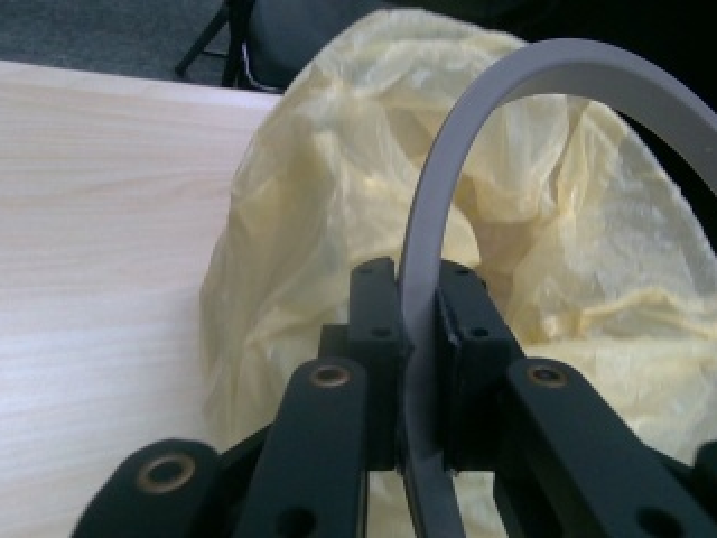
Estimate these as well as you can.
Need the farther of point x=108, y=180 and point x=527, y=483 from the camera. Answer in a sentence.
Measured from the camera, the farther of point x=108, y=180 and point x=527, y=483 is point x=108, y=180.
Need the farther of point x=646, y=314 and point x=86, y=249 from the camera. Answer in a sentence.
Measured from the camera, the farther of point x=646, y=314 and point x=86, y=249 is point x=86, y=249.
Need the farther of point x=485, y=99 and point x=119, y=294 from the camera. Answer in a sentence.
Measured from the camera, the farther of point x=485, y=99 and point x=119, y=294 is point x=119, y=294.
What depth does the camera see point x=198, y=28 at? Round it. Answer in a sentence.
The z-distance from the camera to point x=198, y=28 is 1.29 metres.
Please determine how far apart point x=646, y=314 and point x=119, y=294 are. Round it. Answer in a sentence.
Point x=646, y=314 and point x=119, y=294 sit about 0.33 metres from each other.
